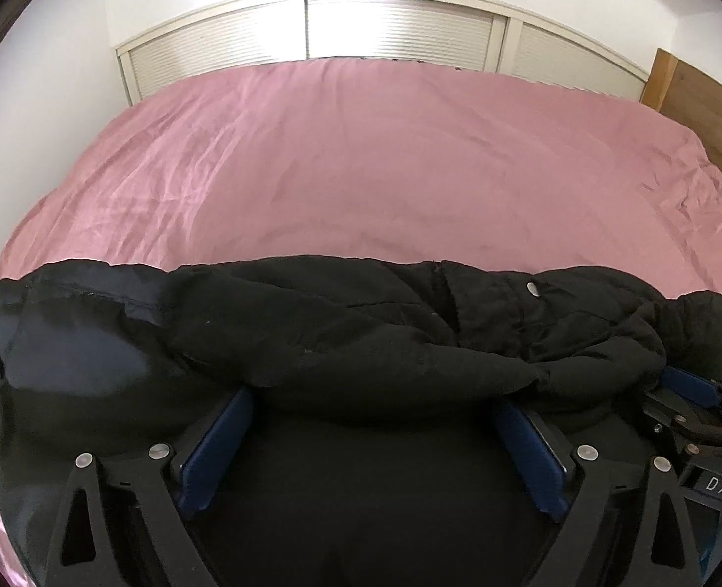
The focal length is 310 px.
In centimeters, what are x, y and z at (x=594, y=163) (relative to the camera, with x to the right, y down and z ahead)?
(45.3, -26.0, 41.6)

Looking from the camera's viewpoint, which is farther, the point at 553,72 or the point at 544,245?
the point at 553,72

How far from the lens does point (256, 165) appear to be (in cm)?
36.9

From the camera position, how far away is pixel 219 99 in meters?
0.545

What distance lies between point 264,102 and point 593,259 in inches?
25.44

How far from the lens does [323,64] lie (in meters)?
0.651

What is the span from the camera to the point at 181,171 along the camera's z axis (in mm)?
367

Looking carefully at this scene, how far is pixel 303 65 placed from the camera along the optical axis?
656 mm

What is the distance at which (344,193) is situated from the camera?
34.3 centimetres

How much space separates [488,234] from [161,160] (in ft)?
1.694

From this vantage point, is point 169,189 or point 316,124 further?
point 316,124

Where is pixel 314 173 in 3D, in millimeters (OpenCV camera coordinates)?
(-61, -153, 361)

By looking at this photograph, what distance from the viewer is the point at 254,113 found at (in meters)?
0.480

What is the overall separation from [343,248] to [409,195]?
11.6 centimetres

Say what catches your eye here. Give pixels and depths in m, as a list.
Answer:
- bed (369, 163): 0.378 m

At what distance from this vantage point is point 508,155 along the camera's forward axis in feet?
1.357

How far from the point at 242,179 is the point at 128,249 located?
0.171 meters

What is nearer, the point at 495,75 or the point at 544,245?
the point at 544,245
